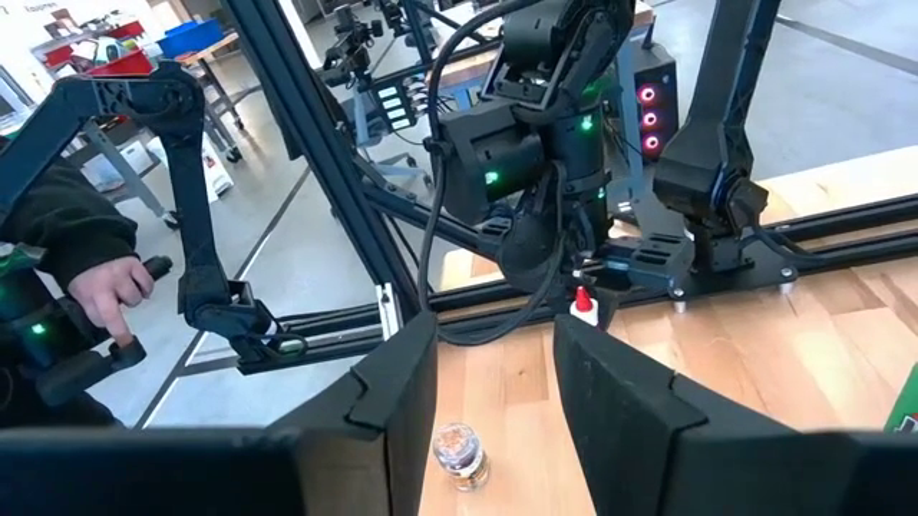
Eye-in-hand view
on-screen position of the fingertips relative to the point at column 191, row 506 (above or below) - Above.
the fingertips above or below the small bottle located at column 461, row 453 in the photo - Above.
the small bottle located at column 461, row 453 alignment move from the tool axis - 1 centimetre left, 25 centimetres down.
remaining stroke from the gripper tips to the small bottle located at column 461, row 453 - 23 centimetres.
